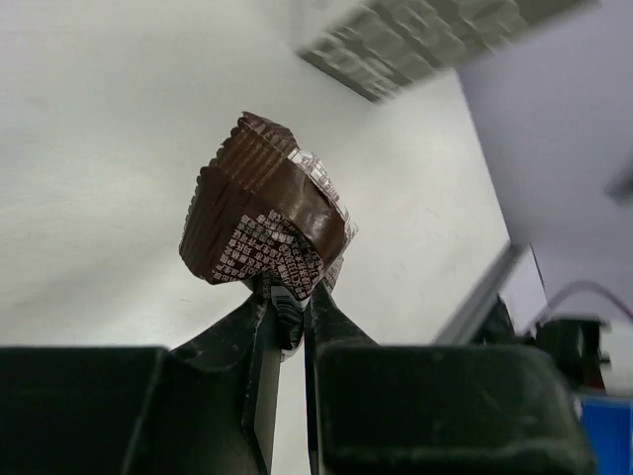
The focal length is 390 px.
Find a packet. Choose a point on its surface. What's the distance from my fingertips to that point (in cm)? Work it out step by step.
Where the fingertips would meet: pixel (295, 285), depth ≈ 14.9 cm
Packet: pixel (269, 227), depth ≈ 9.6 cm
Forward = object depth − fingertip depth = 9.6 − 14.9 = -5.3 cm
Right of the fingertips ≈ -0.4 cm
Down from the fingertips ≈ -2.0 cm
Straight-line distance = √(forward² + right² + down²) = √((-5.3)² + (-0.4)² + (-2.0)²) = 5.7 cm
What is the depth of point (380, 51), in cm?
38.3
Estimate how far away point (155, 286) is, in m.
0.262
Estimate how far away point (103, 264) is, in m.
0.242
